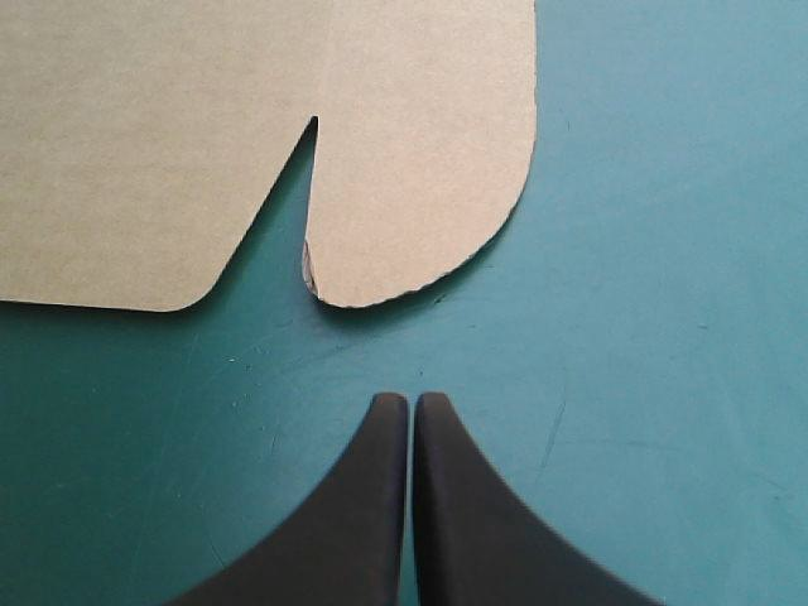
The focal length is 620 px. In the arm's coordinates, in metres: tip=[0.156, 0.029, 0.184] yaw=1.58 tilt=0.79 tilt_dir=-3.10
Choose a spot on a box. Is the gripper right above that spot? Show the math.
Box: pixel (253, 125)
Spot straight below the gripper: (411, 481)
Gap right in the picture ≈ -0.065 m
Gap up in the picture ≈ 0.134 m
Picture right, in the arm's axes = (cos(yaw), sin(yaw)) = (cos(1.58), sin(1.58)) = (-0.009, 1.000)
Picture up, in the arm's axes = (-sin(yaw), cos(yaw)) = (-1.000, -0.009)
Move = gap right × picture right + gap up × picture up = -0.065 × (-0.009, 1.000) + 0.134 × (-1.000, -0.009) = (-0.133, -0.066) m
Target = tip + move = (0.156, 0.029) + (-0.133, -0.066) = (0.023, -0.037) m
Length of the move = √((-0.133)² + (-0.066)²) = 0.148 m
Lined up (within 0.02 m)? 0.148 ≥ 0.02, so no
